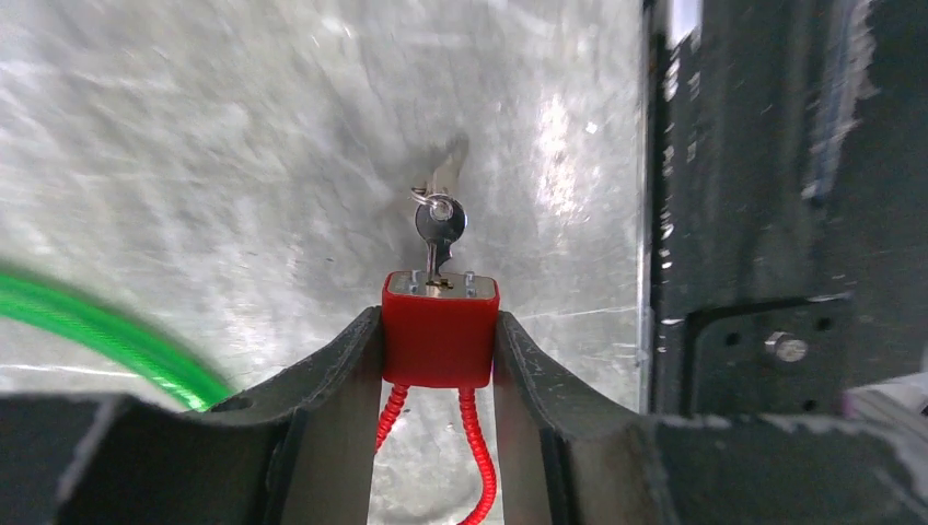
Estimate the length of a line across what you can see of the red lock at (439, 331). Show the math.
Physical size ≈ 3.3 cm
Endpoints: (437, 387), (441, 276)
Apparent size = sqrt((441 - 437)^2 + (387 - 276)^2) = 111 px
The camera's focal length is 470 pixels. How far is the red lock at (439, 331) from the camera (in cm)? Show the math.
Depth = focal length * physical size / apparent size = 470 * 3.3 / 111 = 14.0 cm
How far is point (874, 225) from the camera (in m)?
0.185
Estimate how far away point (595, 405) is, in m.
0.078
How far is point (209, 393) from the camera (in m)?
0.174
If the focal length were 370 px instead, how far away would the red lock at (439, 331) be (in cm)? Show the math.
Depth = focal length * physical size / apparent size = 370 * 3.3 / 111 = 11.0 cm
